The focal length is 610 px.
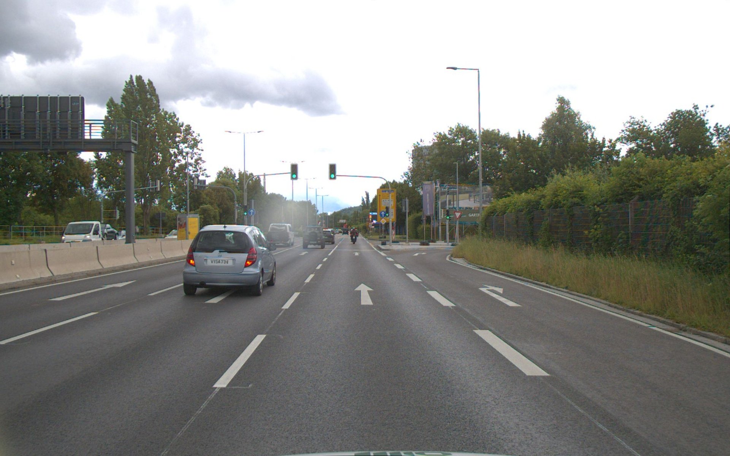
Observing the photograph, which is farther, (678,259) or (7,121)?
(7,121)

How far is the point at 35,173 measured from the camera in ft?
193

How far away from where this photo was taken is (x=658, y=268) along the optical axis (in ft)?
49.5

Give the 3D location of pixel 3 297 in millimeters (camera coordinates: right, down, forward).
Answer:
(-7964, 1520, 13314)

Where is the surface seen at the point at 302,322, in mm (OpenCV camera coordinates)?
(-1141, 1565, 10296)

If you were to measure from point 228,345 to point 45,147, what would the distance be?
2866 centimetres

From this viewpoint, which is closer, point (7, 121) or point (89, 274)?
point (89, 274)

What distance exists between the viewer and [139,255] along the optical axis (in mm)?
24759

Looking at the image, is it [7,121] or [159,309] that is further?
[7,121]

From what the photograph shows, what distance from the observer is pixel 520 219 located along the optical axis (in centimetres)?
3024

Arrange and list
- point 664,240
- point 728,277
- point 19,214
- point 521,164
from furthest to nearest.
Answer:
point 521,164, point 19,214, point 664,240, point 728,277

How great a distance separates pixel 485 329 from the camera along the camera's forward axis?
31.5 feet

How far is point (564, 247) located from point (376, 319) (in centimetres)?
1159

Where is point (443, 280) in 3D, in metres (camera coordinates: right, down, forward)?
(2.25, 1.66, 19.13)

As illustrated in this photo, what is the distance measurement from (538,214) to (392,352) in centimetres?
2113

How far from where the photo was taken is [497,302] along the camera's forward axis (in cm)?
1340

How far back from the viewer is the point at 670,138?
7741 centimetres

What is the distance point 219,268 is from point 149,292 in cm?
268

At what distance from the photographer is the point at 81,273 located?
18978 millimetres

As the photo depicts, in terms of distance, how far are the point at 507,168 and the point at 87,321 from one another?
234 ft

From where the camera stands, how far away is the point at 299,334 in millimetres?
9071

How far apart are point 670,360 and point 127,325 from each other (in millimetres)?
7739

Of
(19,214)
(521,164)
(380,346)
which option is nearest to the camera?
(380,346)
